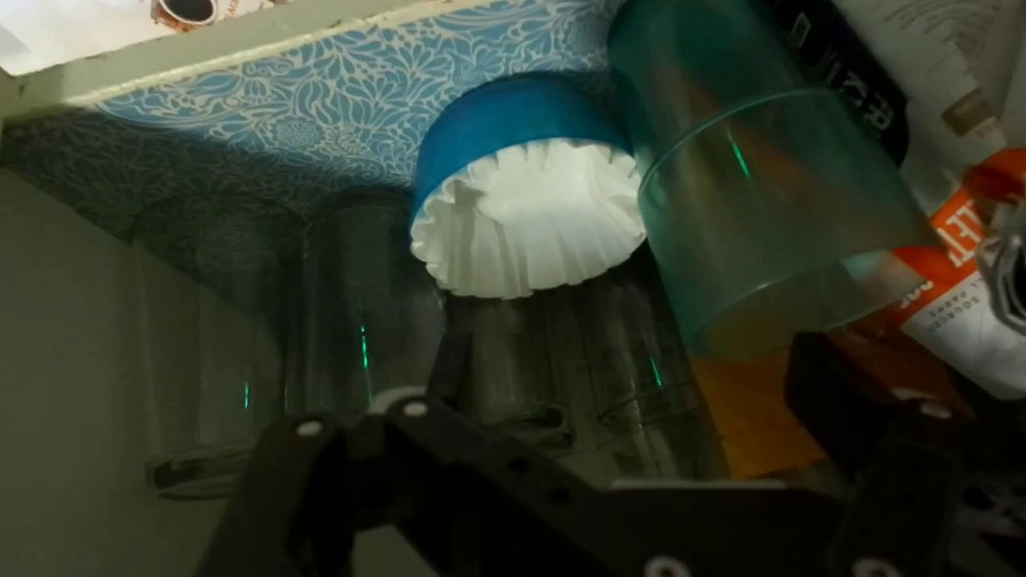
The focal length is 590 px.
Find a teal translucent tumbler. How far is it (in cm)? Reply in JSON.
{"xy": [770, 193], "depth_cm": 18.9}
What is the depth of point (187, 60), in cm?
22.3
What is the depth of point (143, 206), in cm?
28.6
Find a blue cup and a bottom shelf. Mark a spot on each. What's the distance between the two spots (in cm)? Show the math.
Blue cup: pixel (514, 120), depth ≈ 24.1 cm
Bottom shelf: pixel (264, 105), depth ≈ 24.6 cm
Difference across the image ≈ 10.5 cm
Depth difference = 24.6 − 24.1 = 0.5 cm
Distance = √(difference across the image² + depth difference²) = √(10.5² + 0.5²) = 10.5 cm
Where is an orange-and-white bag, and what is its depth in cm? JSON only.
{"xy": [962, 264], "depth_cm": 20.4}
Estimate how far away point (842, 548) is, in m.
0.072
